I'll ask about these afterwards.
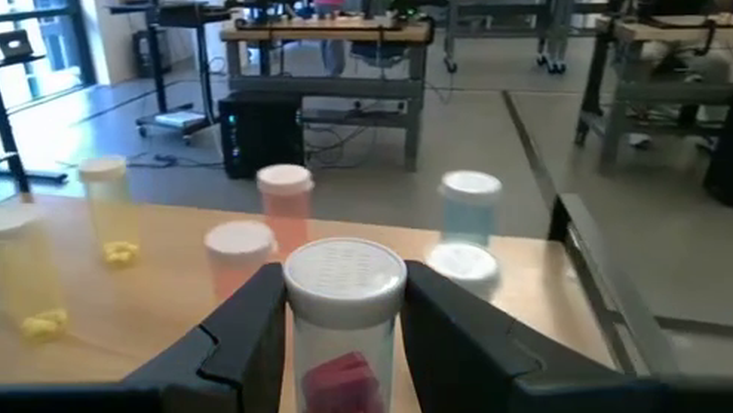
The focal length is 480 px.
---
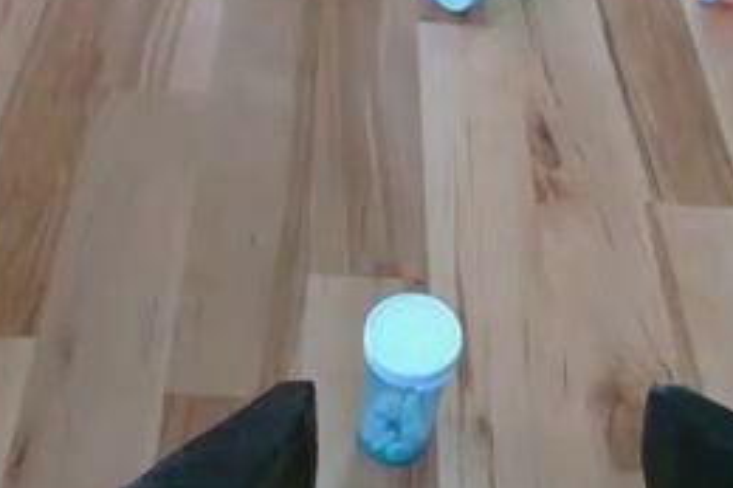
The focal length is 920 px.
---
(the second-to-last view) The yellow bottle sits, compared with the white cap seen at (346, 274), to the left in the photo.
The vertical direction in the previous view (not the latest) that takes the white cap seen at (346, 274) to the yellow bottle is up.
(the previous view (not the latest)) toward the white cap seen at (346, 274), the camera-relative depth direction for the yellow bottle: closer
